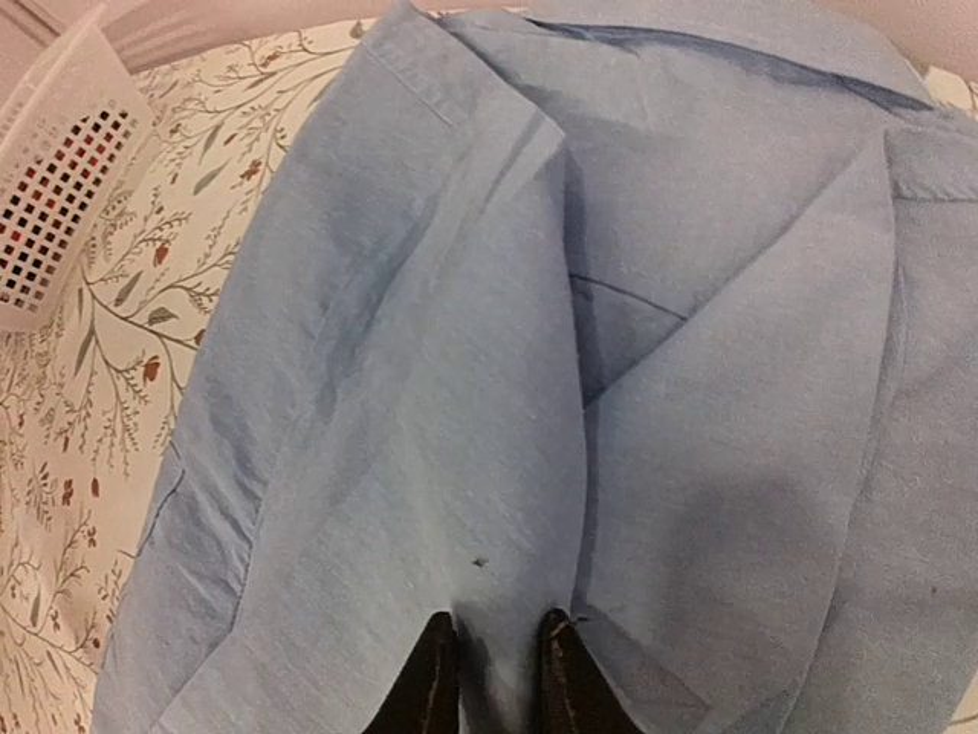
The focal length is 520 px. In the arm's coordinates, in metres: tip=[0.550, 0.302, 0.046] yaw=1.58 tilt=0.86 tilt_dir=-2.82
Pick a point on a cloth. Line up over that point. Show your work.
Cloth: at (592, 328)
Where the gripper would land: (498, 631)
Error right in the image ≈ 0.019 m
Error up in the image ≈ 0.074 m
Image right, in the arm's axes = (cos(yaw), sin(yaw)) = (cos(1.58), sin(1.58)) = (-0.009, 1.000)
Image up, in the arm's axes = (-sin(yaw), cos(yaw)) = (-1.000, -0.009)
Move = error right · image right + error up · image up = 0.019 · (-0.009, 1.000) + 0.074 · (-1.000, -0.009) = (-0.074, 0.018) m
New position = tip + move = (0.550, 0.302) + (-0.074, 0.018) = (0.476, 0.320) m
Distance to move = √((-0.074)² + 0.018²) = 0.076 m
Lined up before moving (within 0.02 m)? 0.076 ≥ 0.02, so no
